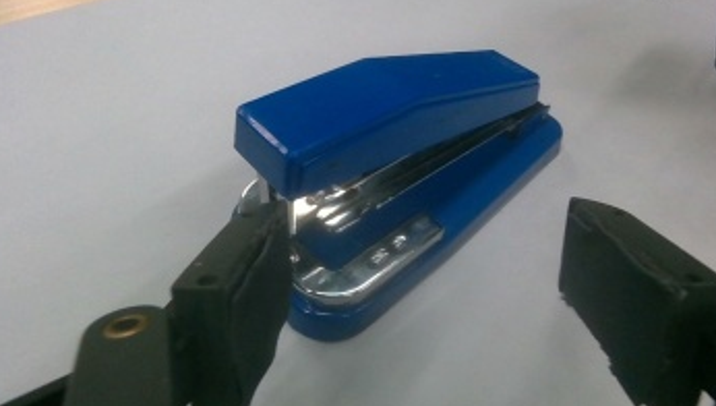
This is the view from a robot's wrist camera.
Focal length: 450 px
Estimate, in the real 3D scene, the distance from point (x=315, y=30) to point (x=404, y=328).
0.168 m
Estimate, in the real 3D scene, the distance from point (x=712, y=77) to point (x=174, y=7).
0.292 m
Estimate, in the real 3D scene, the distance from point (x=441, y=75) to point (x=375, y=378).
0.088 m
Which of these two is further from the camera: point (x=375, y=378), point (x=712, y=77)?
point (x=712, y=77)
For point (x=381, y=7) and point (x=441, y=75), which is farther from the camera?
point (x=381, y=7)
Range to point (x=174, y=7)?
0.241 m
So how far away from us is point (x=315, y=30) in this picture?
0.236 m
